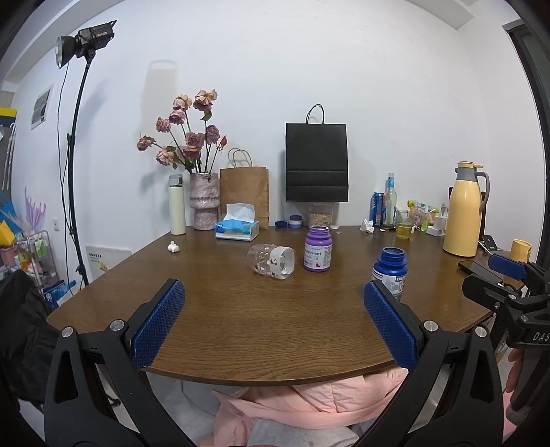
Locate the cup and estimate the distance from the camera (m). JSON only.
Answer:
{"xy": [272, 262], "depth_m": 0.426}

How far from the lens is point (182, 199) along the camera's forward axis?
78.0 centimetres

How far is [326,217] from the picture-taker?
34.62 inches

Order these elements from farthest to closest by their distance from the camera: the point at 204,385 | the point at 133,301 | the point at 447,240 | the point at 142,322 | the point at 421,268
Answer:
the point at 447,240 → the point at 421,268 → the point at 133,301 → the point at 204,385 → the point at 142,322

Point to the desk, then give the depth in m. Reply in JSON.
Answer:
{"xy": [241, 320], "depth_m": 0.295}

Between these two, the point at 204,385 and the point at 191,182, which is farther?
the point at 191,182

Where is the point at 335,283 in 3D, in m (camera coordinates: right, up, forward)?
(0.131, -0.135, 0.419)

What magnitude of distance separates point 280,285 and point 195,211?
23.20 inches

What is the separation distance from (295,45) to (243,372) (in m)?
1.229

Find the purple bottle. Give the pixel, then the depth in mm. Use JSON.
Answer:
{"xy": [318, 250], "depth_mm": 462}

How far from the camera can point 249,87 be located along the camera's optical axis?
0.853 meters

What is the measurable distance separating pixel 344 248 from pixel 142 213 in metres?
0.963

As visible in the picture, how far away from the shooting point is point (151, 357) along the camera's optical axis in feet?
0.205

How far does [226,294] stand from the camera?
370 millimetres

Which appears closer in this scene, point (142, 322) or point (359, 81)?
point (142, 322)

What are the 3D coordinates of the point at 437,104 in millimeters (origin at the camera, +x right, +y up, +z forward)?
(1019, 706, 864)

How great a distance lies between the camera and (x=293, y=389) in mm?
224

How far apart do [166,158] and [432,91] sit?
150.9 centimetres

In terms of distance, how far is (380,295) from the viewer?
91mm

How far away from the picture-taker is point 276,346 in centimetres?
24.1
